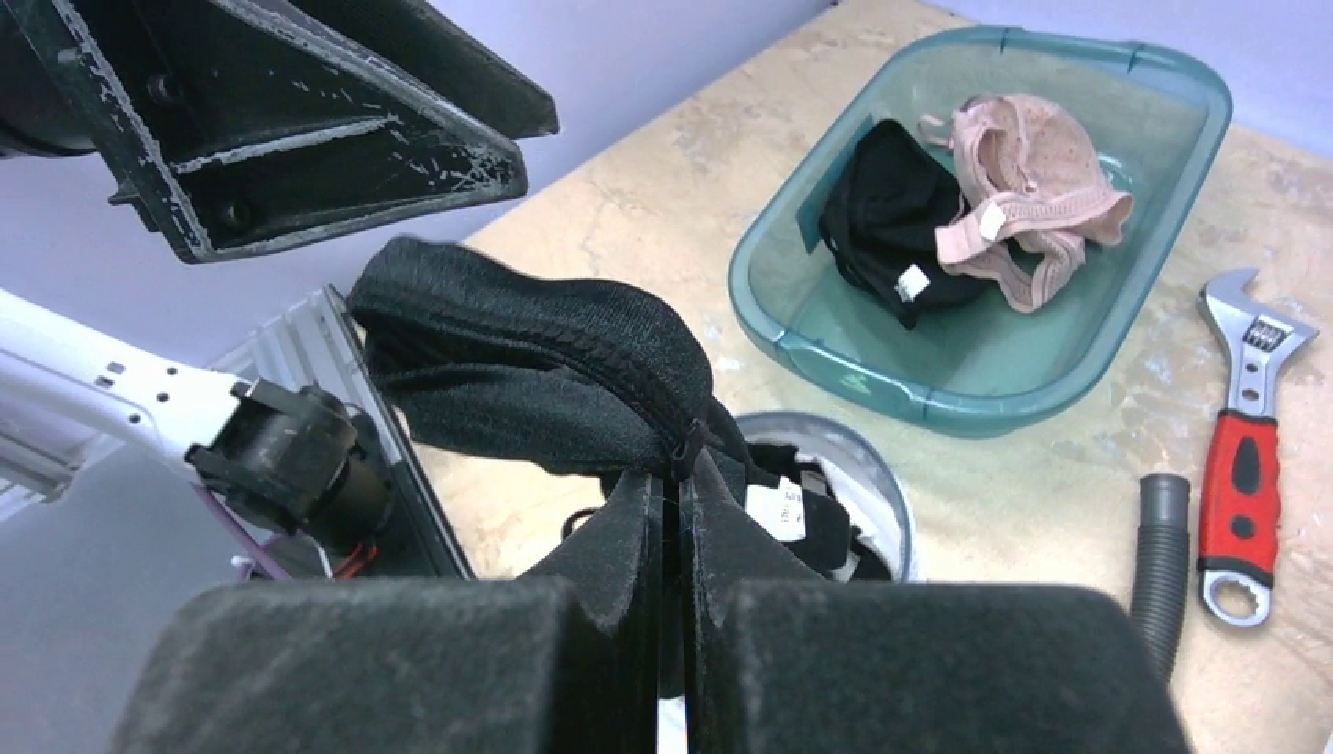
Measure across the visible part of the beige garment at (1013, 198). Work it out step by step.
Real size ≈ 13.8 cm
Edges: (952, 124), (1074, 271)
Size in the image = √((1074 − 952)² + (271 − 124)²) = 191 px
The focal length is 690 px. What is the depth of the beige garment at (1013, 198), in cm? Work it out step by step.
Distance = focal length × real size / size in the image = 690 × 13.8 / 191 = 49.9 cm
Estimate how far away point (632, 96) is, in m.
0.769
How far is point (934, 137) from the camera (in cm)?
59.0
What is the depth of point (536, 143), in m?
0.742
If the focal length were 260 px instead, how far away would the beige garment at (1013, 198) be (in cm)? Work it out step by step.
Distance = focal length × real size / size in the image = 260 × 13.8 / 191 = 18.8 cm
